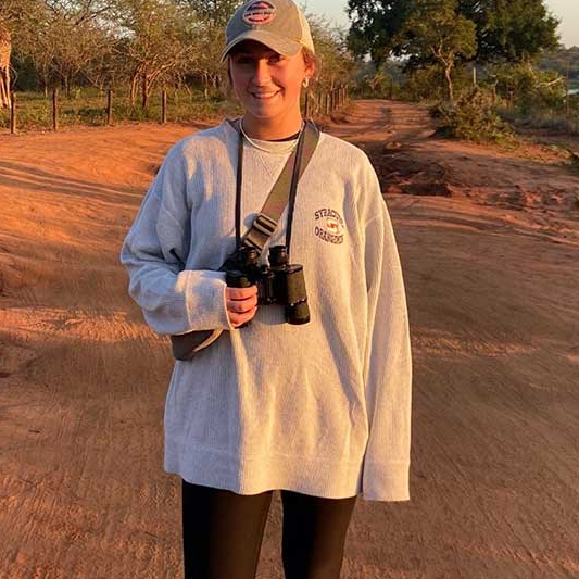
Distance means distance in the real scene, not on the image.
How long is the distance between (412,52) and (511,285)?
36389mm

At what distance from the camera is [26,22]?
2664cm

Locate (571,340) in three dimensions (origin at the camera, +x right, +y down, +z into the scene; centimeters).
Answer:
(214, 40, 682)

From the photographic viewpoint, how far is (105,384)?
549 centimetres

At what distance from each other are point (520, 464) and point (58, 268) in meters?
5.53

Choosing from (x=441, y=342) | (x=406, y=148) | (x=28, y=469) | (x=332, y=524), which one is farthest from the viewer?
(x=406, y=148)

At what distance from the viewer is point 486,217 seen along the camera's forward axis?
479 inches

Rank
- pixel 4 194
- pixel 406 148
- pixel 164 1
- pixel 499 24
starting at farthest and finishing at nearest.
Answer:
pixel 499 24 → pixel 164 1 → pixel 406 148 → pixel 4 194

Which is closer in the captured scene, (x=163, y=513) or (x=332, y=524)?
(x=332, y=524)

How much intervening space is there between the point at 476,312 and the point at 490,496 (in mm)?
3503

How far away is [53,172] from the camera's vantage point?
14498mm

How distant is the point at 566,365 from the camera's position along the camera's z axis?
6.20 metres

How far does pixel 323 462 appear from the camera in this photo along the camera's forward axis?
6.02 ft

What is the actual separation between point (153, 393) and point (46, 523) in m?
1.82

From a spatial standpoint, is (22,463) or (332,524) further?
(22,463)

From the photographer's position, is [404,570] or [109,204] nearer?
[404,570]

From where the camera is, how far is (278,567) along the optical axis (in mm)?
3338

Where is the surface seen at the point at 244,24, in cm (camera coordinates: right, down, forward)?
(-9, -54, 179)

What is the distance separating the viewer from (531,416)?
5167 millimetres

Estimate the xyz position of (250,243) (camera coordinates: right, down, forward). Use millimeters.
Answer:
(-82, -92, 1754)

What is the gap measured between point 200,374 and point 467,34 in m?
35.2

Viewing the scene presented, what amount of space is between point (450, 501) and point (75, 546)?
1.73 meters

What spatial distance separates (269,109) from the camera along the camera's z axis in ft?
5.96
